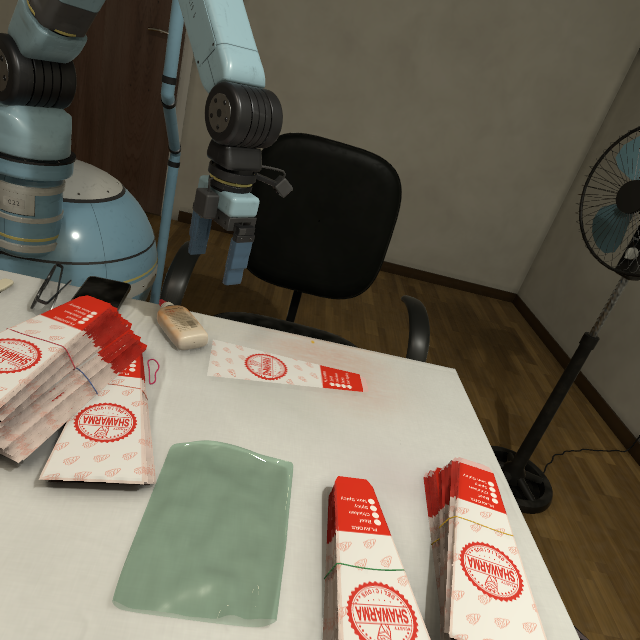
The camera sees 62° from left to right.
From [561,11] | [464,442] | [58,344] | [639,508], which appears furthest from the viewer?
[561,11]

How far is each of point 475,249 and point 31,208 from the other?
2.862m

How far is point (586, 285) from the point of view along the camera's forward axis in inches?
116.18

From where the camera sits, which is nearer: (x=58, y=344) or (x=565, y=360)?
(x=58, y=344)

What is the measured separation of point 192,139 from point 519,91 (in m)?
1.904

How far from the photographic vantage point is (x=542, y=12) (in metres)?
2.850

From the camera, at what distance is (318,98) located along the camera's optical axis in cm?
301.6

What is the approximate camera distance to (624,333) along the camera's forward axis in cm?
258.7

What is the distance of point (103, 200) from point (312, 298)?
5.309 feet

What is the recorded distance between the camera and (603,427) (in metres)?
2.519

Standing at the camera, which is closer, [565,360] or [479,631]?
[479,631]

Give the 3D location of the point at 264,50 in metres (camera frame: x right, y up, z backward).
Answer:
(-0.302, 1.467, -2.889)

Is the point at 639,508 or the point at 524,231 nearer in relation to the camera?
the point at 639,508

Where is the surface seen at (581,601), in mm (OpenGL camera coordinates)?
(778, -837, -1579)

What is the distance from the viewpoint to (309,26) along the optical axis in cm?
284.2

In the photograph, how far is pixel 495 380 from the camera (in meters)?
2.634

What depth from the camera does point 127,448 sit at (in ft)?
2.110

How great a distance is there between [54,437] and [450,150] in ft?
9.832

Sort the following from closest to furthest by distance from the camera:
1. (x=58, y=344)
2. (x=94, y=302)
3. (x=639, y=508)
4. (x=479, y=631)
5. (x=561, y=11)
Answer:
1. (x=479, y=631)
2. (x=58, y=344)
3. (x=94, y=302)
4. (x=639, y=508)
5. (x=561, y=11)

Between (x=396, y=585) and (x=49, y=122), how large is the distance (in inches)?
43.82

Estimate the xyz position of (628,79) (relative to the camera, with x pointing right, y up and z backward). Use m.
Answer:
(1.736, 1.353, -2.987)

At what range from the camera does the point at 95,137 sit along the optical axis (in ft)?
10.090

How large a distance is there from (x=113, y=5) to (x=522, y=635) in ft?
10.600
